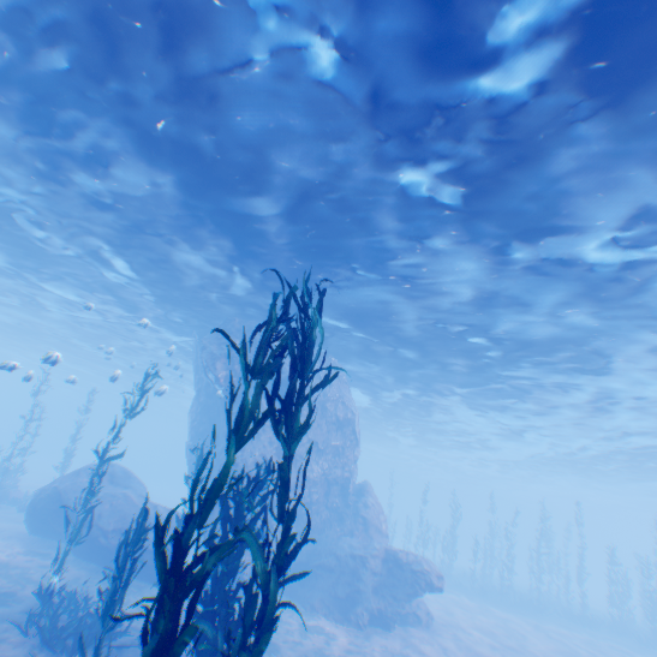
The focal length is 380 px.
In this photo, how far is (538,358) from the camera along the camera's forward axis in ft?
60.4

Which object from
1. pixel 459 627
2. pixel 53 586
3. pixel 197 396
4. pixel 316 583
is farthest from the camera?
pixel 197 396

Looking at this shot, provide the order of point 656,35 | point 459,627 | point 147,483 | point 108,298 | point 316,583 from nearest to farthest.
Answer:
point 656,35
point 316,583
point 459,627
point 108,298
point 147,483

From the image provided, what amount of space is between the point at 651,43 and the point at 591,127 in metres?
1.60

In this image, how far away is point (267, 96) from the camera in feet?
29.1

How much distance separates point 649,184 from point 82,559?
23553mm

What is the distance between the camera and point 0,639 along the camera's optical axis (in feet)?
29.8

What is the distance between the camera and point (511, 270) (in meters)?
12.8

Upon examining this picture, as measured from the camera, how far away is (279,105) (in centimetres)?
900

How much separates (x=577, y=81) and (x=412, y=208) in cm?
459

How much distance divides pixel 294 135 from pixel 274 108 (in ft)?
2.58

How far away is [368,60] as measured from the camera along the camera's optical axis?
7715 millimetres

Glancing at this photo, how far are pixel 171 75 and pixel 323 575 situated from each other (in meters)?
20.0

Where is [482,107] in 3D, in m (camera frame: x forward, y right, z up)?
(8.10, 3.20, 4.59)

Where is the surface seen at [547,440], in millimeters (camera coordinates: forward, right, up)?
(32376, 18380, -9425)

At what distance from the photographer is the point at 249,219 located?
13193mm

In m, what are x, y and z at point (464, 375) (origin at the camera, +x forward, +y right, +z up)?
(22.53, 7.94, -2.76)

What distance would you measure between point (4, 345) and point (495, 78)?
2249 inches

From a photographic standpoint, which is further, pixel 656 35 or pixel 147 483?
pixel 147 483

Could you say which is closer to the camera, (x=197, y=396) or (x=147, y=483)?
(x=197, y=396)

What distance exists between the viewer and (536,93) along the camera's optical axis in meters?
7.63

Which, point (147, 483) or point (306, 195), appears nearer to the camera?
point (306, 195)

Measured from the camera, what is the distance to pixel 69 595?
11.8m
